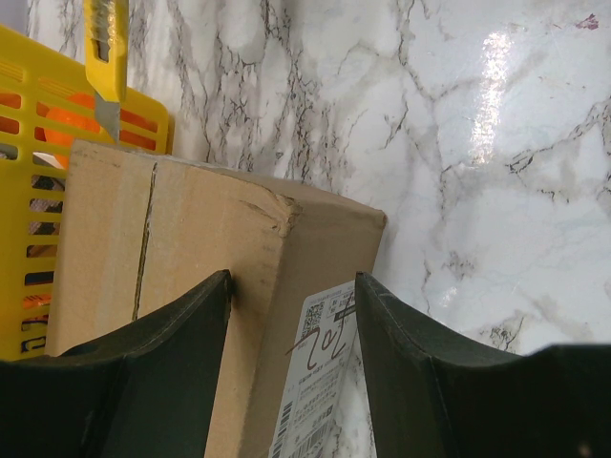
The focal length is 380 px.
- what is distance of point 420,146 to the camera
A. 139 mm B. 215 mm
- B. 215 mm
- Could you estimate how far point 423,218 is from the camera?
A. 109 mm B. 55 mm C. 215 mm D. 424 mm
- C. 215 mm
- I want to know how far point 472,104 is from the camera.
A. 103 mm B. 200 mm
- B. 200 mm
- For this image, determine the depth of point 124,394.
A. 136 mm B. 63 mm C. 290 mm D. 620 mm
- B. 63 mm
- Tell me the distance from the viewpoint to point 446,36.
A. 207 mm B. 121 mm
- A. 207 mm
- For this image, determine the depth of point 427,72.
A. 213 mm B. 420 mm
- A. 213 mm
